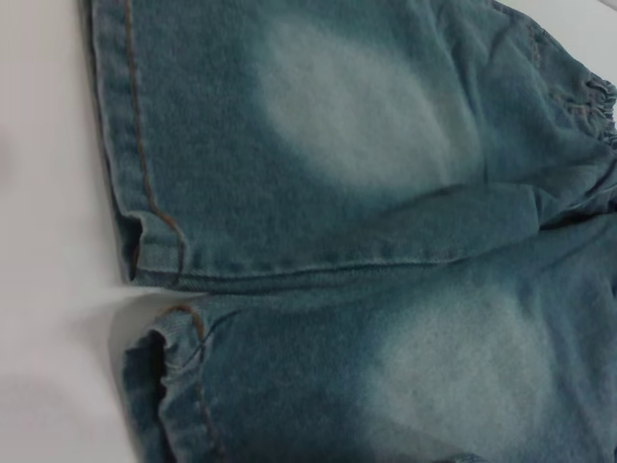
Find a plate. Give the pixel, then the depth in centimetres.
I can't find the plate in this picture.
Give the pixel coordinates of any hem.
(174, 376)
